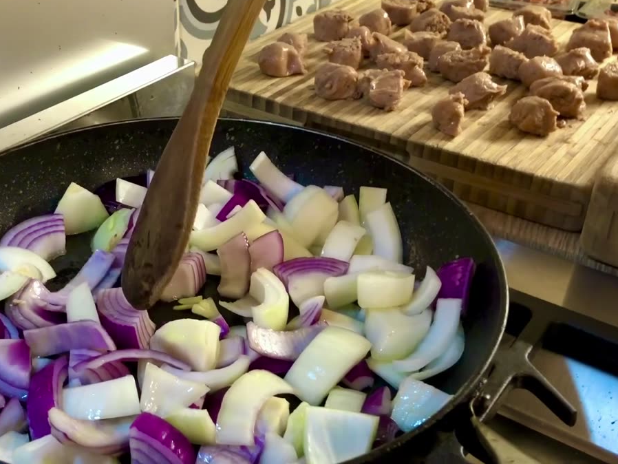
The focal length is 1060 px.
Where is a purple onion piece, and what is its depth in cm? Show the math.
Position in the image: (69, 338)
Opposite edges: (25, 341), (109, 335)
Span in the image = sqrt((109 - 25)^2 + (341 - 335)^2) = 84 px
Real span ≈ 3.6 cm
Distance = focal length * real span / span in the image = 1060 * 3.6 / 84 = 45.4 cm
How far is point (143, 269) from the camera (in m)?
0.439
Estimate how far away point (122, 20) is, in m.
0.568
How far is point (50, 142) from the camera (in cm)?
51.8
